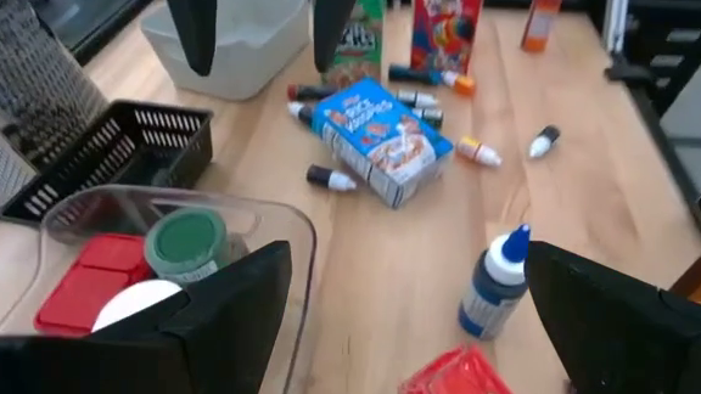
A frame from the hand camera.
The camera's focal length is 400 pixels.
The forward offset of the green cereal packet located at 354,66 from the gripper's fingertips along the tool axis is 0.388 m.
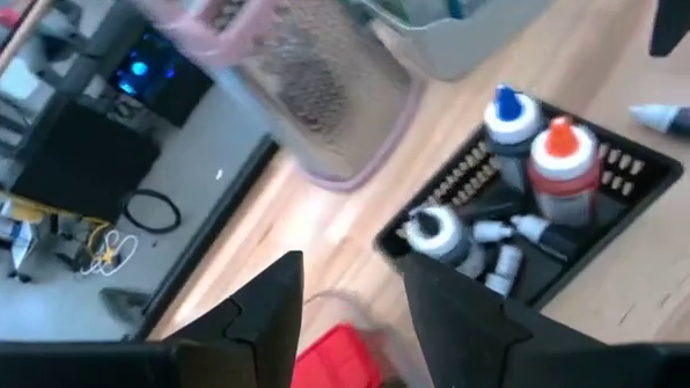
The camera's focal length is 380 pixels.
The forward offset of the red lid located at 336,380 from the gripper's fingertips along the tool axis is 0.084 m.
